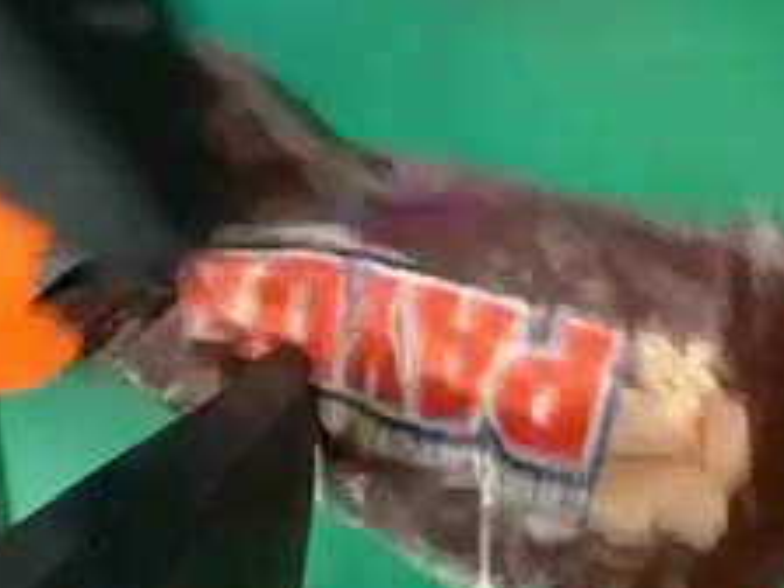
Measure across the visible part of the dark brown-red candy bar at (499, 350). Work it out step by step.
True size ≈ 3.6 cm
Opposite edges: (419, 563), (558, 196)
Size in the image = √((558 - 419)² + (563 - 196)²) = 392 px
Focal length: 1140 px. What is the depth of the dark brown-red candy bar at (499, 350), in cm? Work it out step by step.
Distance = focal length · true size / size in the image = 1140 · 3.6 / 392 = 10.5 cm
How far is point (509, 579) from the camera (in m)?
0.098
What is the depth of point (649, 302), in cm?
9.7
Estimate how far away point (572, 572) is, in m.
0.096
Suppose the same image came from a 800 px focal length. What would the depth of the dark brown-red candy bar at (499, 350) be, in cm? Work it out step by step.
Distance = focal length · true size / size in the image = 800 · 3.6 / 392 = 7.3 cm
